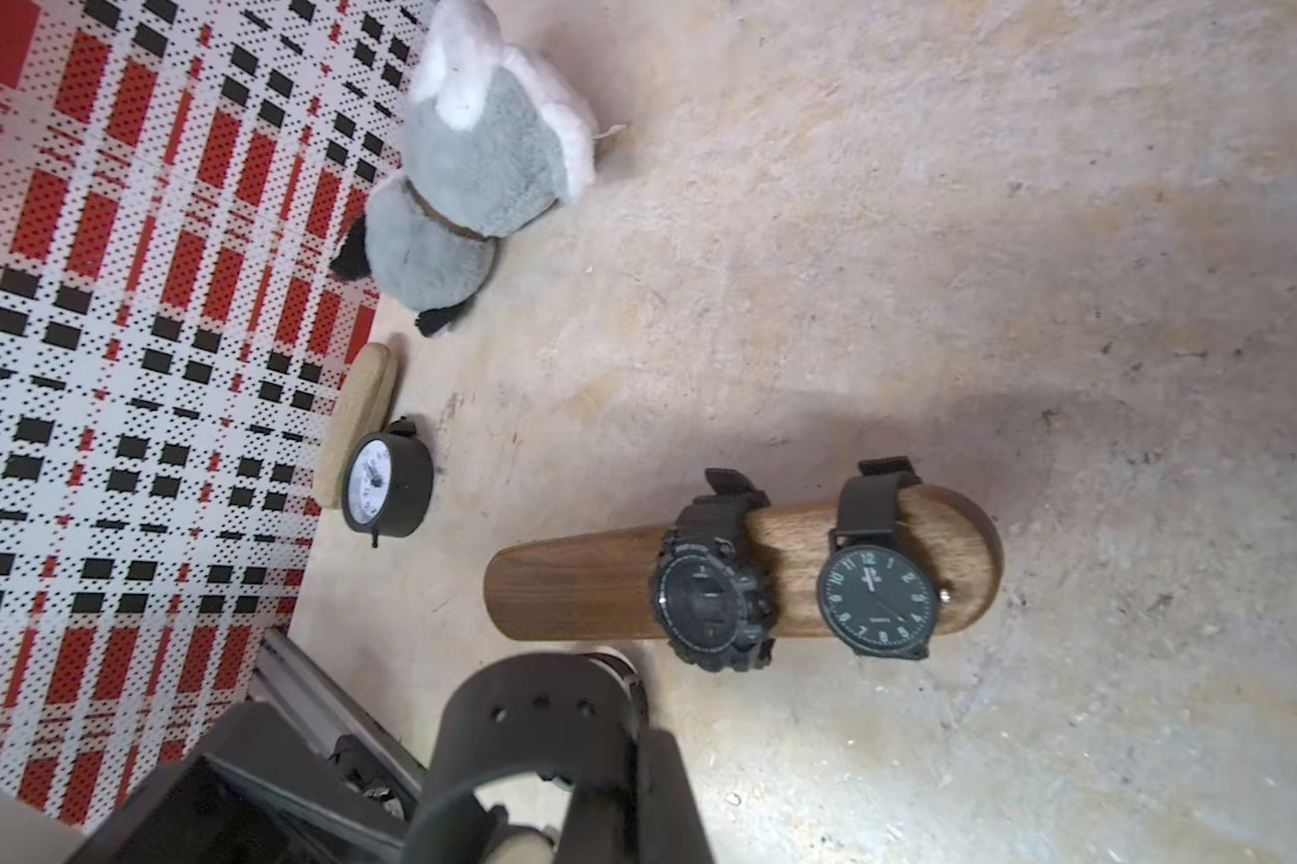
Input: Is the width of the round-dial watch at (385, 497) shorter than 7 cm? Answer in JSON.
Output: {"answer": false}
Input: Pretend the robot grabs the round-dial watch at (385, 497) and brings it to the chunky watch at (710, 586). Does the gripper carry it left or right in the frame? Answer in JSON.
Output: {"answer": "right"}
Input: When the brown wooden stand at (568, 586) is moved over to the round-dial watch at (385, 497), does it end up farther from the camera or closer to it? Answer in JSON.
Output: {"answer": "farther"}
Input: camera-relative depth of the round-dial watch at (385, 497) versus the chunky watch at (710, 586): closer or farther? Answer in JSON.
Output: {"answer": "farther"}
